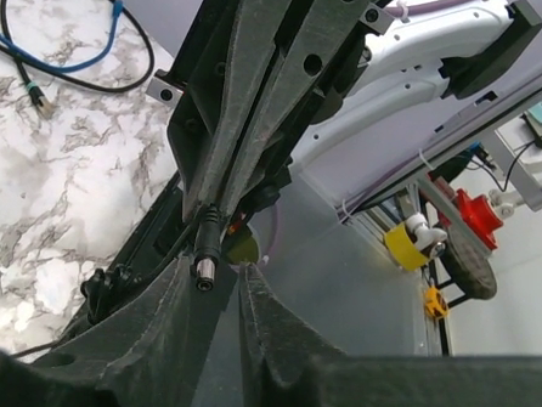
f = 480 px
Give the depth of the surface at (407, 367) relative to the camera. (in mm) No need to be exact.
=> 33
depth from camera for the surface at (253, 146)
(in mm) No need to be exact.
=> 179
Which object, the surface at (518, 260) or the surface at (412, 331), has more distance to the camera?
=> surface at (518, 260)
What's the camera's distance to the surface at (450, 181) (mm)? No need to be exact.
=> 1555
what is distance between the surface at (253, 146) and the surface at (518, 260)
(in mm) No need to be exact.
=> 3131
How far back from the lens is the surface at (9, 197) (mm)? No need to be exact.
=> 427
